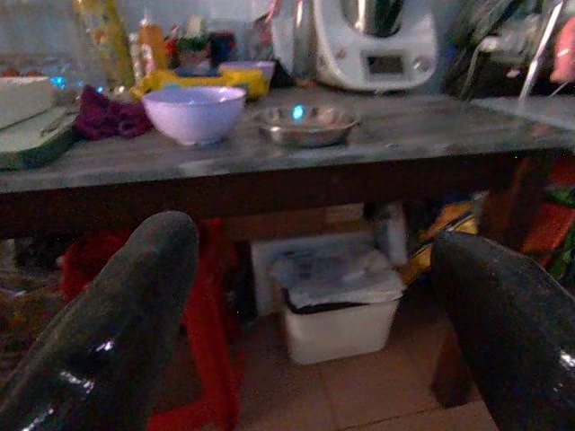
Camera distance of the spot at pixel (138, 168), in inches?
Roughly 17.9 inches
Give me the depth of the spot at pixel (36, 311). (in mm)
Roughly 868 millimeters
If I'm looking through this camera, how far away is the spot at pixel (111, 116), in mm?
Roughly 585 millimeters
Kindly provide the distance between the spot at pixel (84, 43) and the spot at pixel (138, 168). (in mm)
Roughly 671 millimeters
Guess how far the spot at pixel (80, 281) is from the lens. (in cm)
Roughly 67.8 centimeters
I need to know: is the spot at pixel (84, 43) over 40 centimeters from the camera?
Yes
